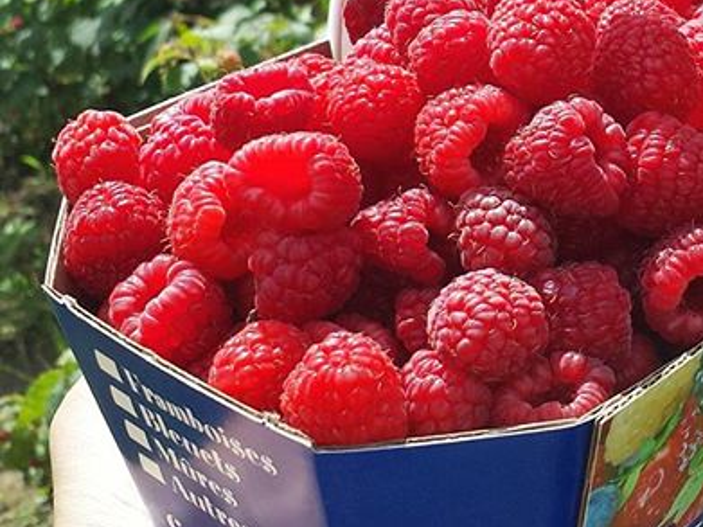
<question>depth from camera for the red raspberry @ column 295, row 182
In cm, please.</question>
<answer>The red raspberry @ column 295, row 182 sits about 37.3 centimetres away.</answer>
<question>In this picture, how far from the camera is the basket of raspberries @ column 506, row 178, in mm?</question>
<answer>It's roughly 386 millimetres from the lens.</answer>
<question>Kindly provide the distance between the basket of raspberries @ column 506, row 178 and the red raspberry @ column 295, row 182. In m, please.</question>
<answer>They're about 0.040 metres apart.</answer>
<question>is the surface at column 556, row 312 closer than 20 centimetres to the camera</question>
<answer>no</answer>
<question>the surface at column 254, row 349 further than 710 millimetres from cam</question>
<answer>no</answer>
